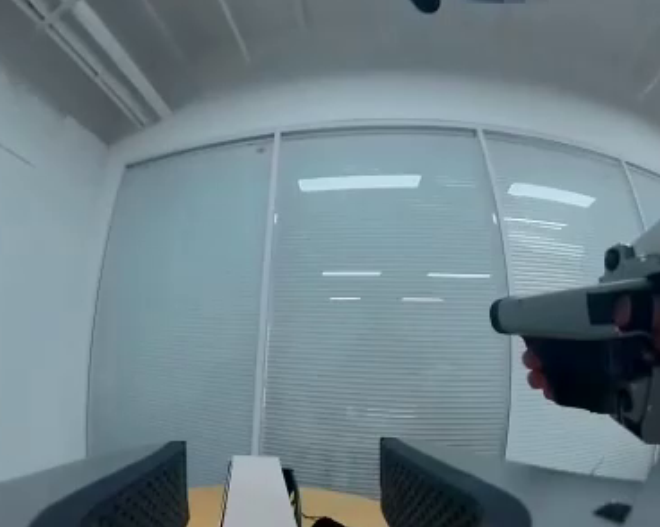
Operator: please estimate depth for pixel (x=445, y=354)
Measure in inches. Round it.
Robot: 44 inches
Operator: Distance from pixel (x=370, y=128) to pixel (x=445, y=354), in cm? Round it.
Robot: 126 centimeters
